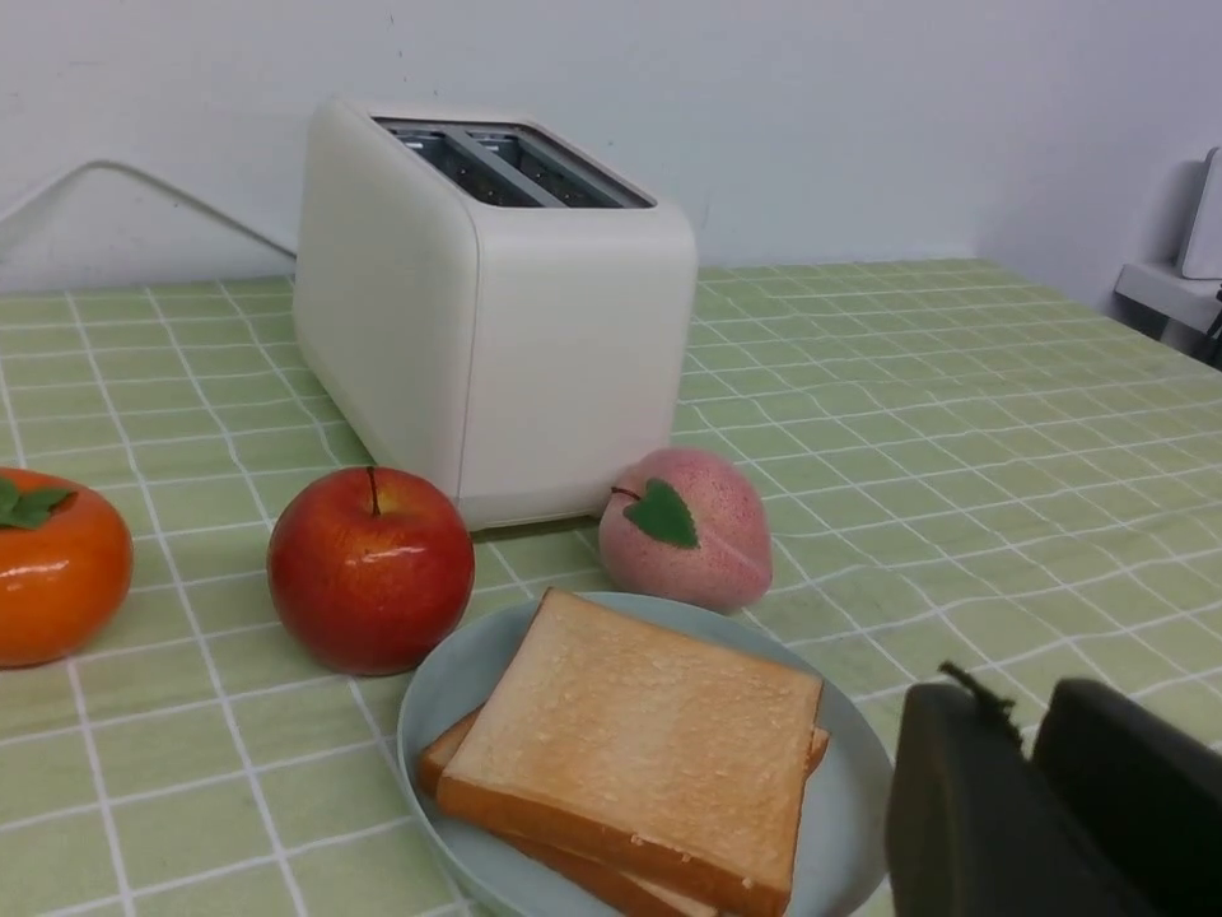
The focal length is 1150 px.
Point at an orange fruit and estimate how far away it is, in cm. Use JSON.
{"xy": [5, 543], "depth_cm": 40.0}
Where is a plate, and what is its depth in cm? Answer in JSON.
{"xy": [509, 883], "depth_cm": 37.1}
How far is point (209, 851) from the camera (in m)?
0.371
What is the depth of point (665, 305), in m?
0.502
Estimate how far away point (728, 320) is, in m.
0.924
